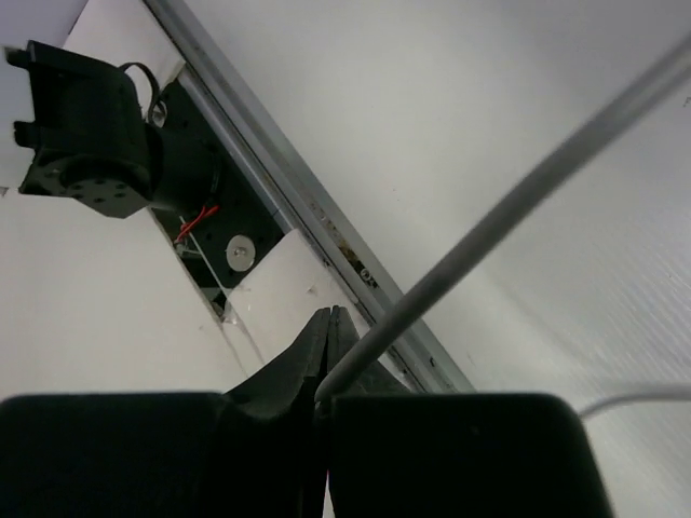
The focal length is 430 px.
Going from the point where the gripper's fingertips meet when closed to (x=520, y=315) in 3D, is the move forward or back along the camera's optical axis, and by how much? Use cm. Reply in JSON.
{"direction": "forward", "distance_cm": 9.7}

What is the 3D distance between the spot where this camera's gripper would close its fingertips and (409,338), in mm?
140

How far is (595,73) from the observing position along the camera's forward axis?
0.761 feet

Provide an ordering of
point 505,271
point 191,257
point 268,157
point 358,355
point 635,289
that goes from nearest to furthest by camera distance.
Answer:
point 358,355, point 635,289, point 505,271, point 268,157, point 191,257

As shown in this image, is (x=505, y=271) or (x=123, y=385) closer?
(x=505, y=271)

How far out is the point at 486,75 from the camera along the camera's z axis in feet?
0.85

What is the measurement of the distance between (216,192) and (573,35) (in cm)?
27.5

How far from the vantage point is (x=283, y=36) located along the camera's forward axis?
0.34 meters

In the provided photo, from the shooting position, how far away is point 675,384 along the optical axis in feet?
0.69

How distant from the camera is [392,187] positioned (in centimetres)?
28.9

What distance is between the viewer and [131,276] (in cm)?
42.1

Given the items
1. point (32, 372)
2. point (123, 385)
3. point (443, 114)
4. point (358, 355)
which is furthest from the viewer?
point (32, 372)

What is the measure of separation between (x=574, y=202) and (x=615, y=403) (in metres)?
0.11

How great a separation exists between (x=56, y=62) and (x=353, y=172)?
0.619 feet

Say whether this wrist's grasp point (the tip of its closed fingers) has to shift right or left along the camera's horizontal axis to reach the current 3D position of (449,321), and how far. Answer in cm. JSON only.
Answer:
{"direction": "right", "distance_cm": 6.9}

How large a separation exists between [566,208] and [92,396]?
251mm

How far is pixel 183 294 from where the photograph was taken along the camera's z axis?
386 millimetres

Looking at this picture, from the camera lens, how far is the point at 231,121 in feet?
1.20

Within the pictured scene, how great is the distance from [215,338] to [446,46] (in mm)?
284

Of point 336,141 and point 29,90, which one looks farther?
point 336,141

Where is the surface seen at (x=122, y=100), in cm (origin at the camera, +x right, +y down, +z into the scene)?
(-14.3, -10.3, 26.8)

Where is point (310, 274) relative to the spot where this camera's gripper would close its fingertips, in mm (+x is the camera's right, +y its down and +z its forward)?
(-22, -10, 167)

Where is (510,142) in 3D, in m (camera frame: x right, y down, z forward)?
(0.097, -0.071, 0.252)

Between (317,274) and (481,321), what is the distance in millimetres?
119

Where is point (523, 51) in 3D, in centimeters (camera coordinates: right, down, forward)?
(10.4, -12.5, 25.1)

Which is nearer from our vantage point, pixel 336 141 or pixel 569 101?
pixel 569 101

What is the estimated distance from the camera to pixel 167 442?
3.1 centimetres
